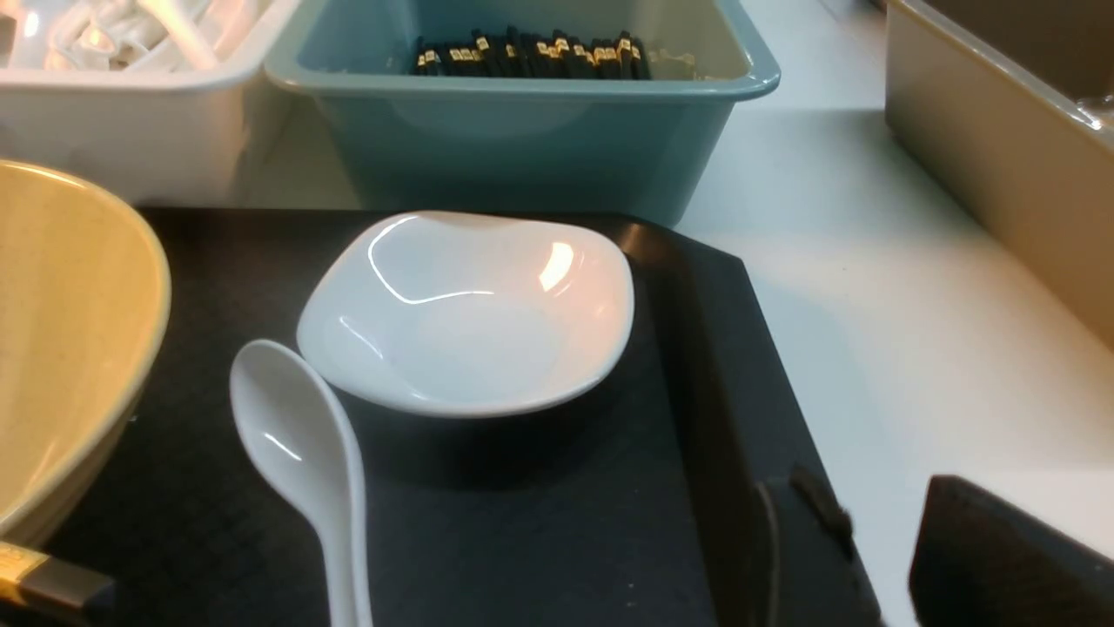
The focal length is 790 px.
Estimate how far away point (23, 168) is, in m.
0.266
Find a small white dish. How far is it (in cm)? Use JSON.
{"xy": [466, 320], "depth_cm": 33.0}
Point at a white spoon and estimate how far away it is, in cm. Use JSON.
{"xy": [291, 419], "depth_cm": 27.4}
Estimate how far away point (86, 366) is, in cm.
26.6
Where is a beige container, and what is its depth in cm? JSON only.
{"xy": [996, 62], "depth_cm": 37.3}
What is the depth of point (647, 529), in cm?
25.2
